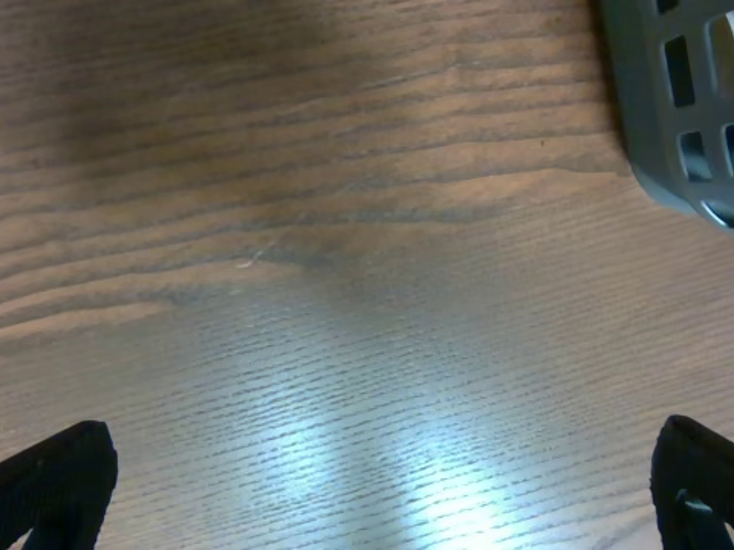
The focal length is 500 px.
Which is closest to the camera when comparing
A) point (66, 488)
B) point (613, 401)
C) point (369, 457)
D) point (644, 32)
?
point (66, 488)

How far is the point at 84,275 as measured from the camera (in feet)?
0.69

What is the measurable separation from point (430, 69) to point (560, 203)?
0.09 meters

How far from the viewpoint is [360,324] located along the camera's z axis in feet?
0.77

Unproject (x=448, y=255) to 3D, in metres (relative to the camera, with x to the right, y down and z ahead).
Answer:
(0.039, -0.009, 0.238)

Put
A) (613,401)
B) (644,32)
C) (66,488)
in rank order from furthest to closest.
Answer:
1. (613,401)
2. (644,32)
3. (66,488)

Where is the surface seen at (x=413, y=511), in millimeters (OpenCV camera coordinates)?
(23, 119, 251)

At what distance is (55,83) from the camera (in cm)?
19.9

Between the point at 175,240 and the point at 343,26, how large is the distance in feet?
0.39

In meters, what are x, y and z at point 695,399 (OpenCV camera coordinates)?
(0.177, 0.067, 0.273)

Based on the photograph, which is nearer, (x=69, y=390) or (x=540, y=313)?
(x=69, y=390)

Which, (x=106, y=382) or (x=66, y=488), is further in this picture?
(x=106, y=382)

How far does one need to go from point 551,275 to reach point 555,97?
0.09 metres

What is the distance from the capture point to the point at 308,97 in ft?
0.71

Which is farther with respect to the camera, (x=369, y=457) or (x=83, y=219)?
(x=369, y=457)

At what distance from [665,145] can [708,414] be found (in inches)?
6.26

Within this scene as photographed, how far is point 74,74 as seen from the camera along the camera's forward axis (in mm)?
200

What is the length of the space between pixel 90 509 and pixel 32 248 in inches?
6.33

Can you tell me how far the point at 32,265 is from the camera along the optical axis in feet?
0.67

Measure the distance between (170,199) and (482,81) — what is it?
151 mm

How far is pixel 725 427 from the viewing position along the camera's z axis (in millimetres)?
279

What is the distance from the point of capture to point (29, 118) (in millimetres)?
199

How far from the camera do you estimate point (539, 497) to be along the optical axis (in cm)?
26.3
